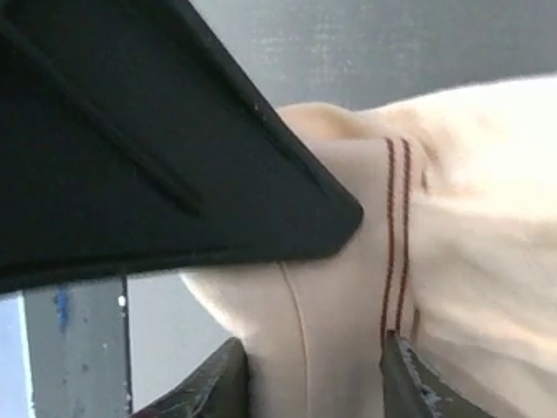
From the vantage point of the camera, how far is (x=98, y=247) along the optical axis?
0.118 meters

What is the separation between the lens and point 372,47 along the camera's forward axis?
164 mm

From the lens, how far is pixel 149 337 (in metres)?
0.278

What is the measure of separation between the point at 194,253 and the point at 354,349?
1.67 inches

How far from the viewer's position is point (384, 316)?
14.4 centimetres

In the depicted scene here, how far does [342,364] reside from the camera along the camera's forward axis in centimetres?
14.0

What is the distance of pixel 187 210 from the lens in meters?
0.125

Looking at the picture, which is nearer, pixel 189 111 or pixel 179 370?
pixel 189 111

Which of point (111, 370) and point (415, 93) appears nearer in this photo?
point (415, 93)

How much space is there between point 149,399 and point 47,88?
20.6 cm

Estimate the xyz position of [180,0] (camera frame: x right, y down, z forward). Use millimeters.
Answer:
(-16, -34, 110)

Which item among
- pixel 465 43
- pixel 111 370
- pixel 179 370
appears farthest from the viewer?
pixel 111 370

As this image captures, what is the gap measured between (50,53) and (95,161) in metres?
0.019

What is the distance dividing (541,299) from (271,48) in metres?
0.111

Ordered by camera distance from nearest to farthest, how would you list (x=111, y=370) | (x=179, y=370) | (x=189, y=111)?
(x=189, y=111) < (x=179, y=370) < (x=111, y=370)

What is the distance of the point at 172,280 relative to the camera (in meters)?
0.257

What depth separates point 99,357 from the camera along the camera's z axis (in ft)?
1.035

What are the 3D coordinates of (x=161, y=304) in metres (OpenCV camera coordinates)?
(-0.047, 0.039, 0.267)

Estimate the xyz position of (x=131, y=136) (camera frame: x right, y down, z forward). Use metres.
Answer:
(-0.025, -0.012, 0.116)

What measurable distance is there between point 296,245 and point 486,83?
5.4 centimetres

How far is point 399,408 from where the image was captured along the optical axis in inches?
4.52

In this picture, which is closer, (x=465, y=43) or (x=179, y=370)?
(x=465, y=43)
